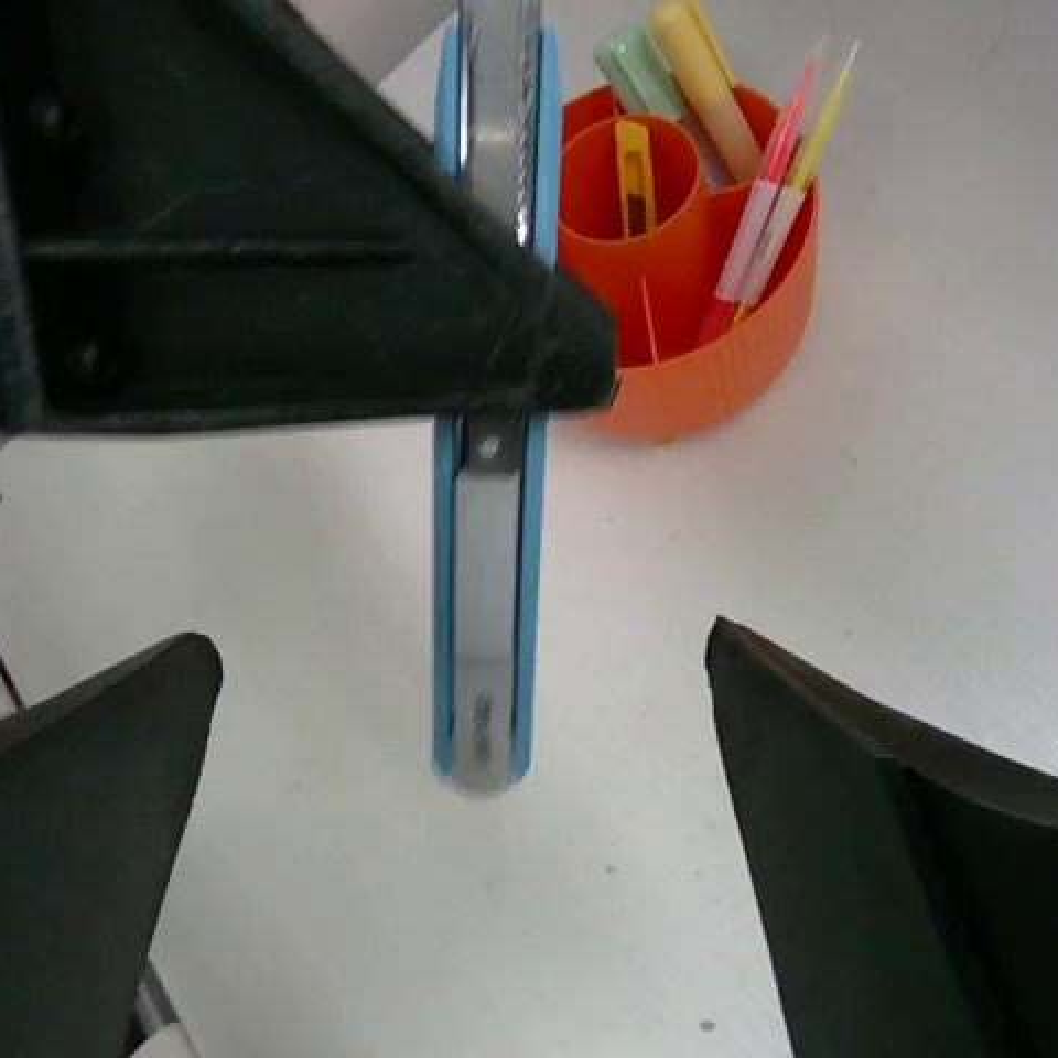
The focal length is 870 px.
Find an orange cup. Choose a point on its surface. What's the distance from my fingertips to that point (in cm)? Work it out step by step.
Where the fingertips would meet: at (460, 648), depth ≈ 14.9 cm
Orange cup: at (679, 386), depth ≈ 36.4 cm
Ahead = object depth - fingertip depth = 36.4 - 14.9 = 21.5 cm
Right of the fingertips ≈ 8.4 cm
Down from the fingertips ≈ -8.1 cm
Total distance = √(ahead² + right² + down²) = √(21.5² + 8.4² + (-8.1)²) = 24.5 cm
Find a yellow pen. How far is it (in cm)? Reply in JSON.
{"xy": [686, 38], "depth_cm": 34.5}
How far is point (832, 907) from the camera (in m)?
0.096
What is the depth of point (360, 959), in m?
0.406
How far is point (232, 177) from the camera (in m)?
0.117
